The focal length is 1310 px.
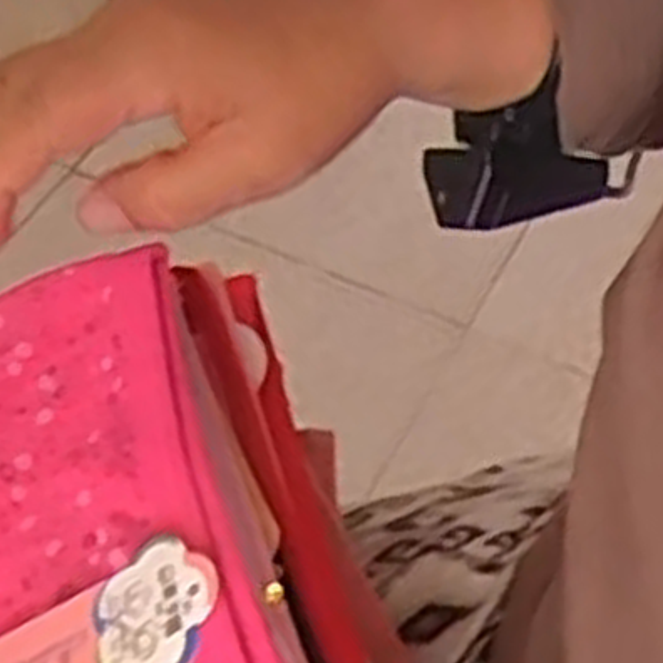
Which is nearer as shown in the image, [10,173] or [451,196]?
[10,173]

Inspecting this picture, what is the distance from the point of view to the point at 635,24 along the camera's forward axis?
42.7 centimetres

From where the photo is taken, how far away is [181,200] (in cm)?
37.5

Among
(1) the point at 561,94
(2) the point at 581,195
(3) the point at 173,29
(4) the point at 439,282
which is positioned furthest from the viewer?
(4) the point at 439,282

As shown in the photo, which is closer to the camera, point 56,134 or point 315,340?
point 56,134

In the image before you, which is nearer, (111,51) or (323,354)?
(111,51)

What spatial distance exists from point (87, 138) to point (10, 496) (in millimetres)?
113

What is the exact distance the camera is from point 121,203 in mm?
385

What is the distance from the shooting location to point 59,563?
383 mm

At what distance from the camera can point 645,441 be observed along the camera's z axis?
342mm

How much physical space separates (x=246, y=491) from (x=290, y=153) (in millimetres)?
98

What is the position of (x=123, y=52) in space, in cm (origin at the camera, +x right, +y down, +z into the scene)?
(-5.6, -7.5, 35.1)

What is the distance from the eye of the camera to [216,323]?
473mm

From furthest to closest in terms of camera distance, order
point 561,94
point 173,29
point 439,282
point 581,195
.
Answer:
point 439,282, point 581,195, point 561,94, point 173,29

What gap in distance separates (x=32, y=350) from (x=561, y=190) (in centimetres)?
19.4

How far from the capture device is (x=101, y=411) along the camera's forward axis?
40.7 cm

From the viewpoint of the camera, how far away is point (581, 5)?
16.38 inches

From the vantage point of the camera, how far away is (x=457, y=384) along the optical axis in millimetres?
1070

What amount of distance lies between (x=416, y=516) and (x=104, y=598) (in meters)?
0.189

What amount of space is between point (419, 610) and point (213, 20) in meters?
0.235

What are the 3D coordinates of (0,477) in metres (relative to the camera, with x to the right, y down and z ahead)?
(-0.099, 0.043, 0.406)

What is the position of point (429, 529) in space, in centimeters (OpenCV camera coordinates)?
(3.8, 7.5, 51.2)

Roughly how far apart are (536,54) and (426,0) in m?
0.051
